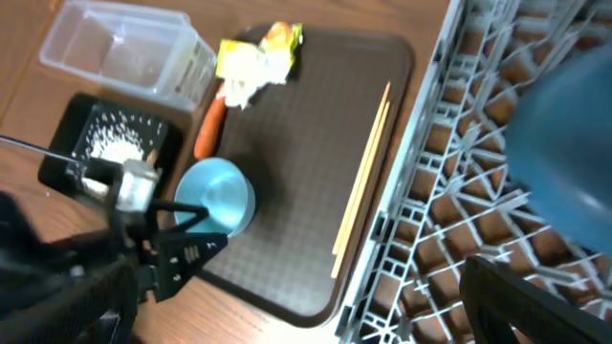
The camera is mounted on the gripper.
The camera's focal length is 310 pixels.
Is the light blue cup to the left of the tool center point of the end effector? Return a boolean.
true
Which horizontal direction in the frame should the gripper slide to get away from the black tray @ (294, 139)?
right
